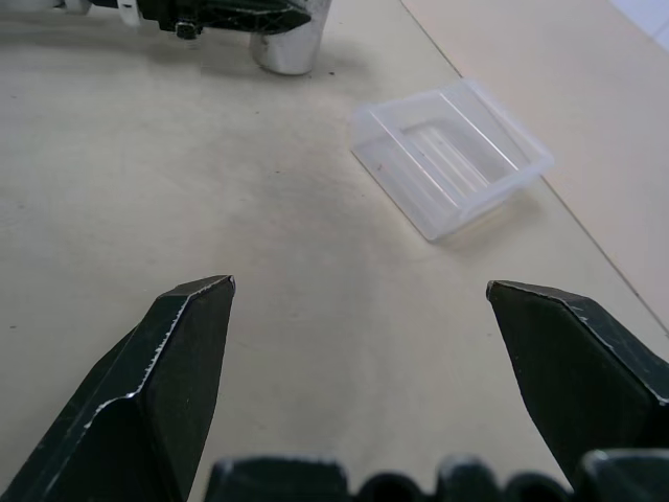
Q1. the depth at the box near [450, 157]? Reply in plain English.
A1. The camera sees the box near [450, 157] at a depth of 0.312 m.

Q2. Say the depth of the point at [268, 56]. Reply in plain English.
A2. The camera's distance to the point at [268, 56] comes out to 0.311 m.

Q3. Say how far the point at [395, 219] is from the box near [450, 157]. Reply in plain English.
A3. The box near [450, 157] lies at a distance from the point at [395, 219] of about 0.081 m.

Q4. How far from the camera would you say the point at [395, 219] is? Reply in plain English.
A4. The point at [395, 219] is at a depth of 0.270 m.

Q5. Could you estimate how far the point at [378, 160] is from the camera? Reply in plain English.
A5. The picture puts the point at [378, 160] at a depth of 0.280 m.

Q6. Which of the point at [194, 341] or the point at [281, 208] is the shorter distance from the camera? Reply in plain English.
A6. Between the point at [194, 341] and the point at [281, 208], the lens is nearest to the point at [194, 341].

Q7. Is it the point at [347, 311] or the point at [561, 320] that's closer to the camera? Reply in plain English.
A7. Of the point at [347, 311] and the point at [561, 320], nearest the camera position is the point at [561, 320].

